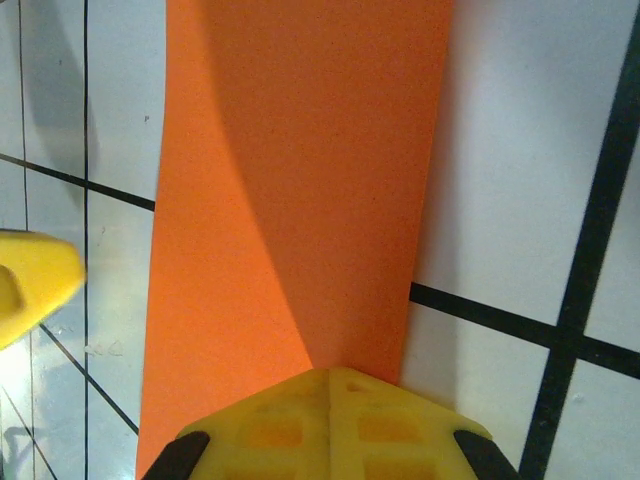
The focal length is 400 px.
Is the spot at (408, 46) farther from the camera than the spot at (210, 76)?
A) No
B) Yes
A)
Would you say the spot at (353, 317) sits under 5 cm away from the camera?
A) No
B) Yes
A)
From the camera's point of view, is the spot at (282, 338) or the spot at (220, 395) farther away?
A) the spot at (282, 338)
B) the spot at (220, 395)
B)
